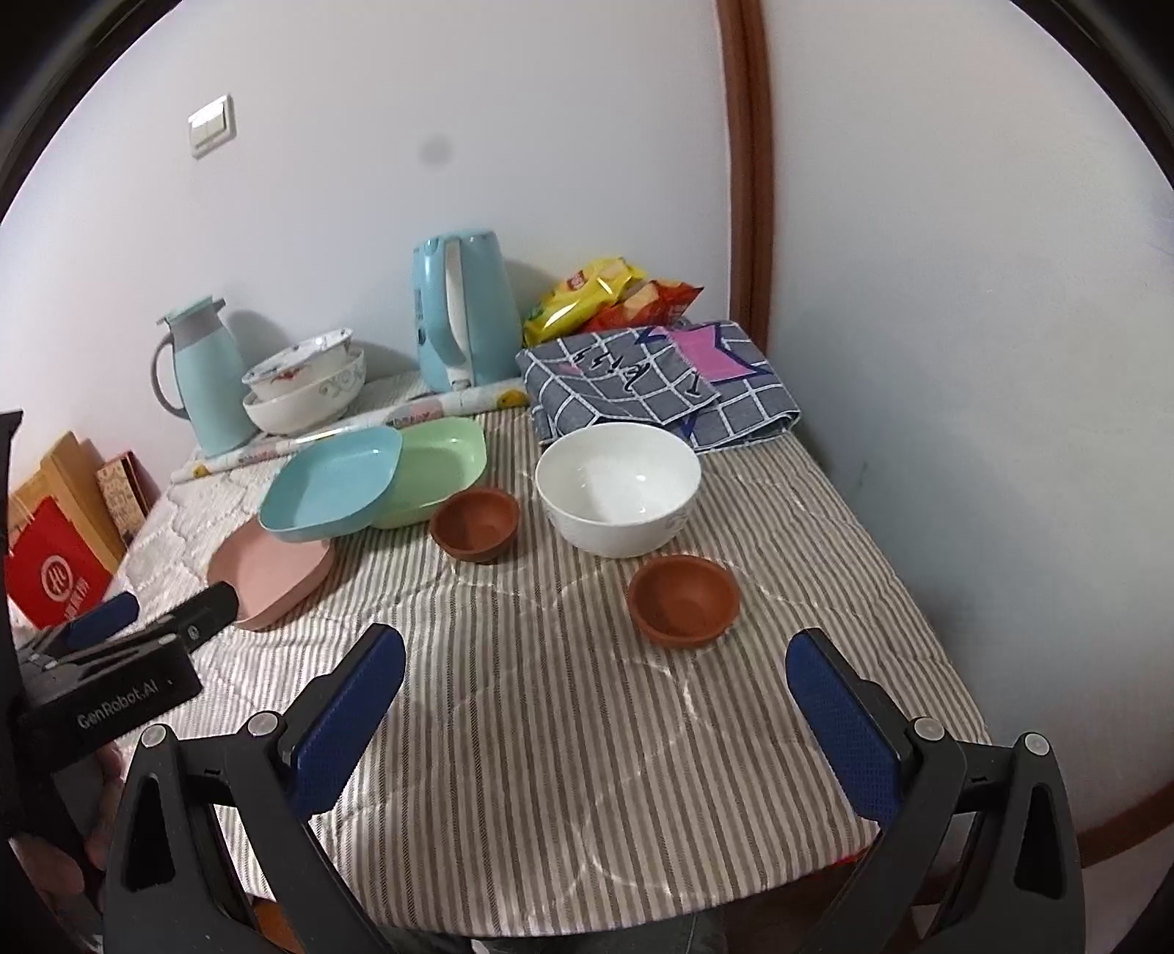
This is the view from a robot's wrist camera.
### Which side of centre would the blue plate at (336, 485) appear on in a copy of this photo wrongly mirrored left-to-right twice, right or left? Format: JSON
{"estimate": "left"}

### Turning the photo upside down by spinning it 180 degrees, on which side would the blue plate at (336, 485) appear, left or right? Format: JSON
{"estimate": "right"}

